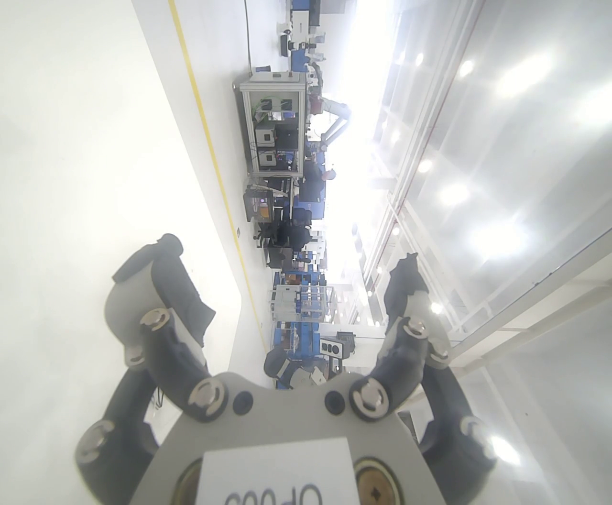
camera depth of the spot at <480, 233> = 353.3cm
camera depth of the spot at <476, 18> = 370.5cm
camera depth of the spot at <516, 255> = 283.1cm
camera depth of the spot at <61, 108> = 22.8cm
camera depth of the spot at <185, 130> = 158.7cm
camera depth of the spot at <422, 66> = 493.7cm
